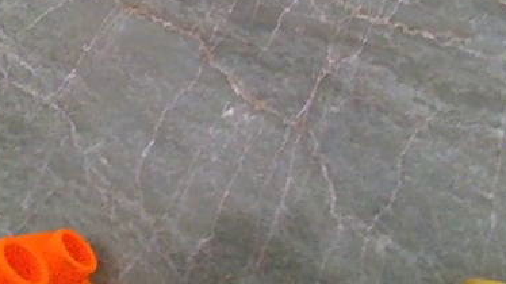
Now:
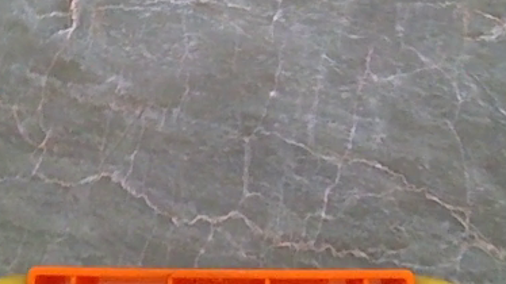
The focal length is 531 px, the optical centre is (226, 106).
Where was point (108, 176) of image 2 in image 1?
out of view
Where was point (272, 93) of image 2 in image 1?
out of view
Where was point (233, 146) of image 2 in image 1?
out of view
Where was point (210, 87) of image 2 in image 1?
out of view
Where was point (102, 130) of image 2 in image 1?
out of view
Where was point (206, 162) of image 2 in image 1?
out of view
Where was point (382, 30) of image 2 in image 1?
out of view
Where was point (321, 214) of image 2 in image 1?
out of view
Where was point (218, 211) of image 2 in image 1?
out of view
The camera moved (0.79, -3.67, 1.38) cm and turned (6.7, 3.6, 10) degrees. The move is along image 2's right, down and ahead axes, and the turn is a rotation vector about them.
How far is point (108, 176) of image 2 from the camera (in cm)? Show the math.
In image 1: out of view, so can't triangulate
Depth ≈ 10.9 cm
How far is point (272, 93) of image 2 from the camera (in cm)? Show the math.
In image 1: out of view, so can't triangulate
Depth ≈ 11.6 cm
